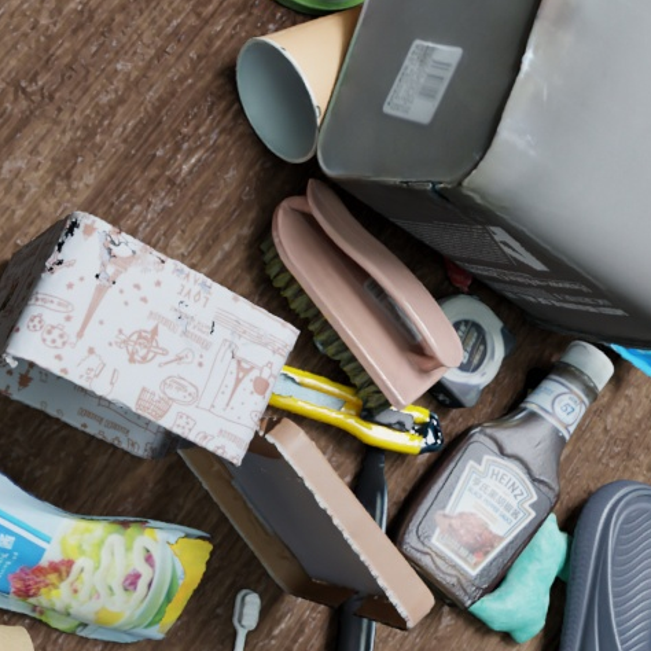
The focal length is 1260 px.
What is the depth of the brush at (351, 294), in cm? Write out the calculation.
Edges: (281, 200), (429, 390)
Physical span across the line of sight ≈ 14.7 cm
Span in pixels = √((429 - 281)² + (390 - 200)²) = 241 px
Distance = focal length · physical span / span in pixels = 1260 · 14.7 / 241 = 76.9 cm
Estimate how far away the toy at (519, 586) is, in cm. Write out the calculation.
Edges: (568, 534), (488, 627)
Physical span across the line of sight ≈ 8.4 cm
Span in pixels = √((568 - 488)² + (627 - 534)²) = 123 px
Distance = focal length · physical span / span in pixels = 1260 · 8.4 / 123 = 86.0 cm
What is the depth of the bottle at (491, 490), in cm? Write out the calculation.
Edges: (595, 345), (427, 581)
Physical span across the line of sight ≈ 19.2 cm
Span in pixels = √((595 - 427)² + (581 - 345)²) = 290 px
Distance = focal length · physical span / span in pixels = 1260 · 19.2 / 290 = 83.4 cm
